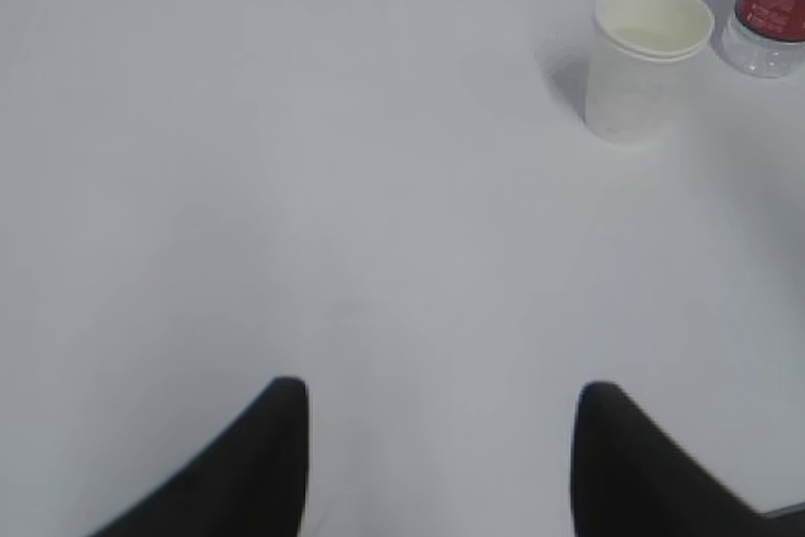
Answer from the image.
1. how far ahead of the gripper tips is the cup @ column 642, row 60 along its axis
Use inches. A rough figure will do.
13 inches
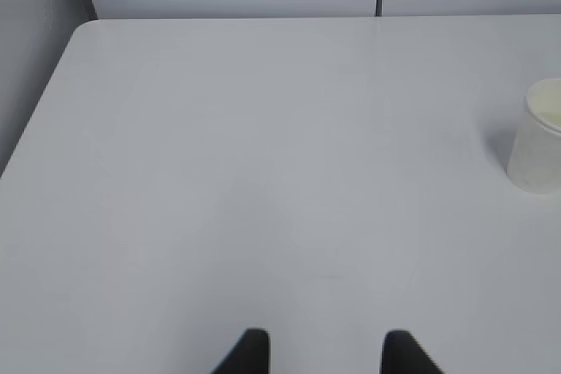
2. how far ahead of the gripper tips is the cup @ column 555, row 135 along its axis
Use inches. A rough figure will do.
12 inches
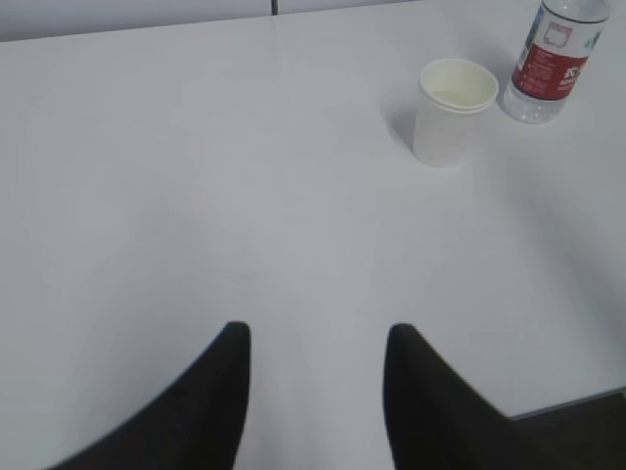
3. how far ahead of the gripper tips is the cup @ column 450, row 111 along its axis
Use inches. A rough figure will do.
13 inches
